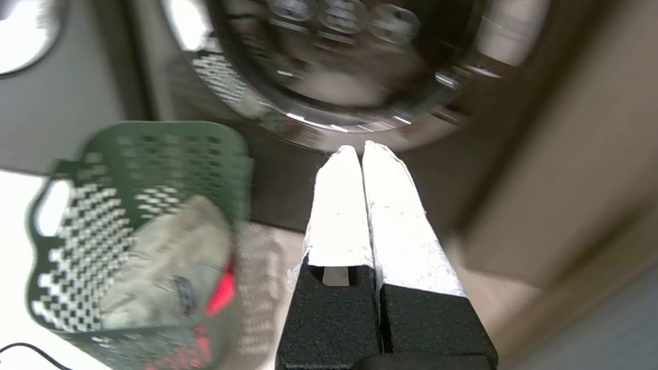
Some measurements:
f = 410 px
Is point <41, 141> further back in the scene than point <70, 326>?

yes

Need depth of point <7, 319> from the camera.

0.817 m

checking depth order, point <605, 40> or point <1, 159> nearer the camera?

point <605, 40>

Based on this photo, what's the distance between point <1, 159> and point <177, 251>?

0.578 m

What's the distance to point <559, 128> from the camera position?

0.714 m

Camera-to-point <177, 251> range?

0.791 m

